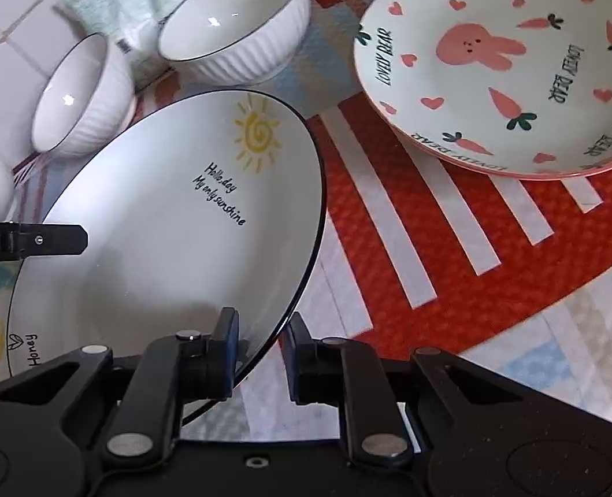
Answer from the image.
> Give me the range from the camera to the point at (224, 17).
30.3 cm
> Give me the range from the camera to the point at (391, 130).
23.8 cm
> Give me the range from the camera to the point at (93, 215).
22.2 cm
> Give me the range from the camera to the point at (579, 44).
20.2 cm
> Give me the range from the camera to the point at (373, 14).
24.1 cm
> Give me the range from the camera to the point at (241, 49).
24.2 cm
